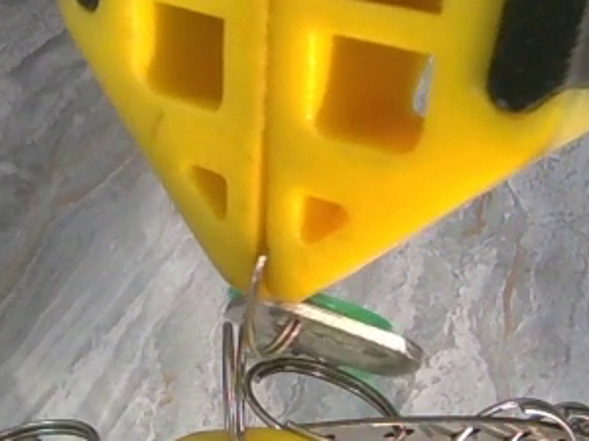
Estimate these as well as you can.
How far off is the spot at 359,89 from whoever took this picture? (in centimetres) 7.2
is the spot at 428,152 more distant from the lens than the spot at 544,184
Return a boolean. false
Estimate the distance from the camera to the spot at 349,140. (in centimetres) 6.9
